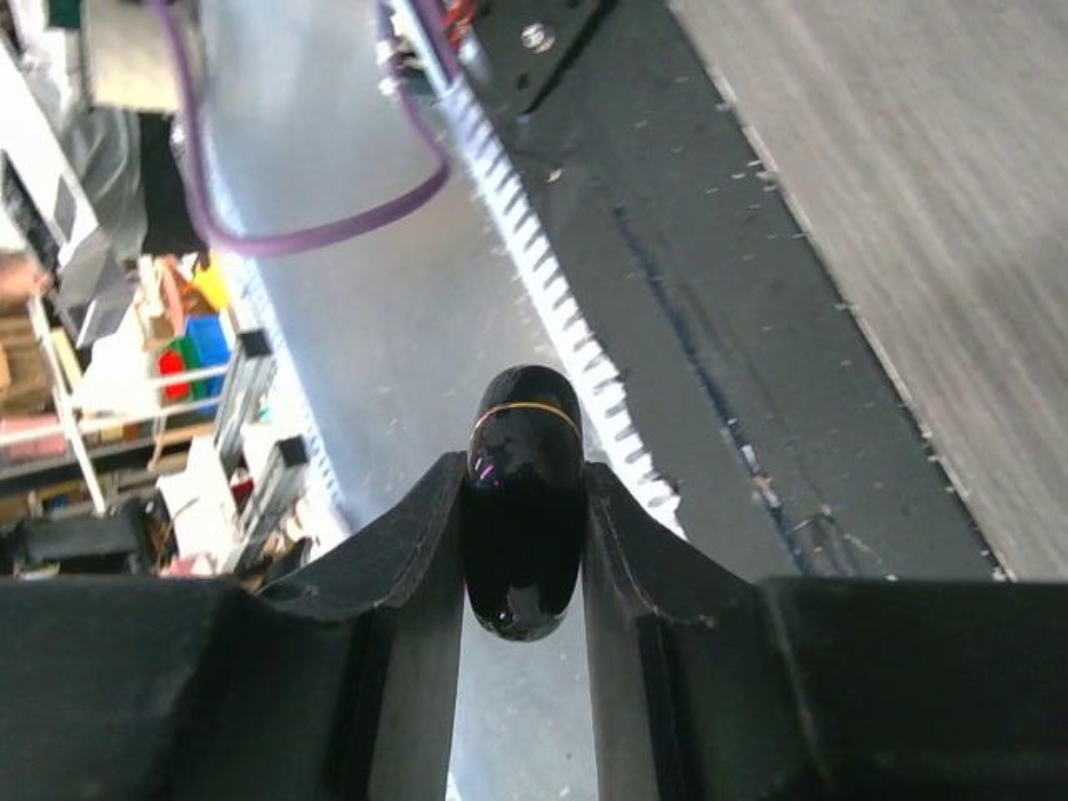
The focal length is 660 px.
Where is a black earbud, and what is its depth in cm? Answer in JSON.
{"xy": [524, 504], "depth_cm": 11.4}
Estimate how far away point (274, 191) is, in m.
0.541
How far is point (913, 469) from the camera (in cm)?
19.4
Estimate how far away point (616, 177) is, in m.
0.257
